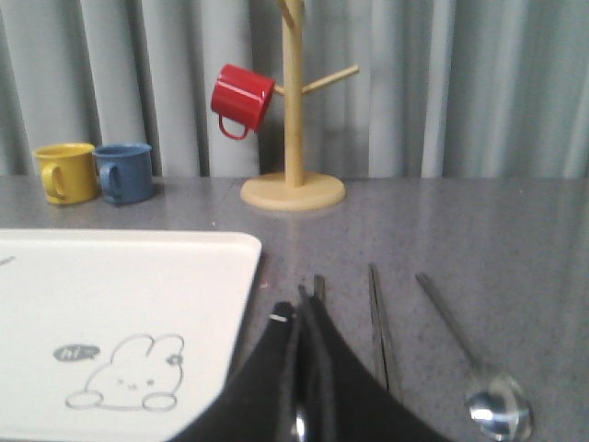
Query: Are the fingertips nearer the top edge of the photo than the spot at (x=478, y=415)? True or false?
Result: true
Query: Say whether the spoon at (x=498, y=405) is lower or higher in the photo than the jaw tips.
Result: lower
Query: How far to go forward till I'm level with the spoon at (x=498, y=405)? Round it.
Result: 11 centimeters
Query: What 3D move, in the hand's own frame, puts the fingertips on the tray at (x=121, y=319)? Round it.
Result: left by 14 centimeters, down by 13 centimeters, forward by 20 centimeters
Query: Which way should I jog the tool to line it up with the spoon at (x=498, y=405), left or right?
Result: right
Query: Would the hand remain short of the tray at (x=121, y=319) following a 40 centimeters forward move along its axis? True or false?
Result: false
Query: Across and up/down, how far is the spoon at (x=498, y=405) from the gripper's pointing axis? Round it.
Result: right by 12 centimeters, down by 13 centimeters
